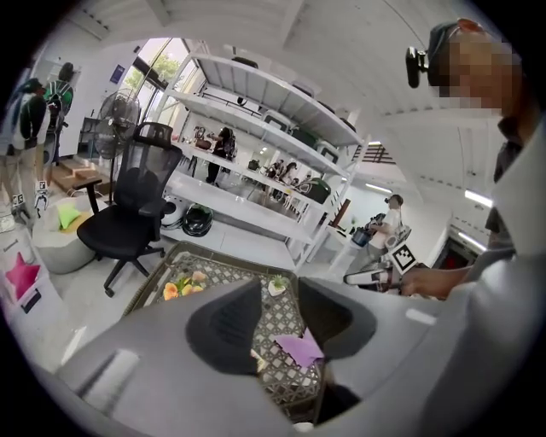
Camera-to-spot at x=171, y=189 range? (in meters) Answer in a sentence.
=> It's roughly 0.94 metres from the lens.
In this image, is the spot at x=363, y=168 over 2 metres away from the camera?
=> yes
How far is it from the spot at x=350, y=161 over to the spot at x=363, y=168? (in meters) Tell me briefly.
=> About 3.50 metres.
Is the spot at x=269, y=234 nearer to the point the photo was taken from than the spot at x=327, y=166?
=> no
